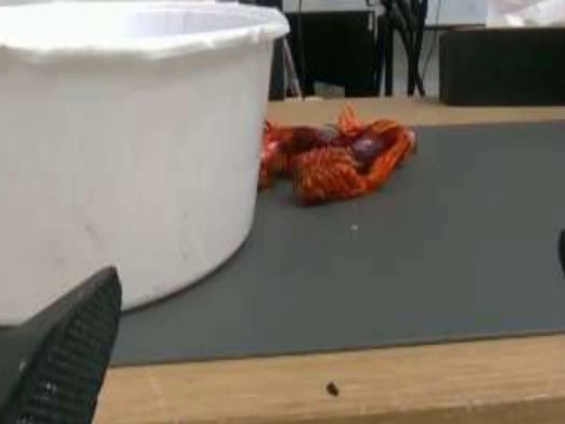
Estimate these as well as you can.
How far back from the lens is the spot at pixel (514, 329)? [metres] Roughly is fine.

0.21m or so.

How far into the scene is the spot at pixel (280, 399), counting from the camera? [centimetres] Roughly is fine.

18cm from the camera.

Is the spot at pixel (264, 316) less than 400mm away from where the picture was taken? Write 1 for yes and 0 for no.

1

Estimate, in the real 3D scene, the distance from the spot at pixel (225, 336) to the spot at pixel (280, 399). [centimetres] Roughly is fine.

Looks like 4cm.

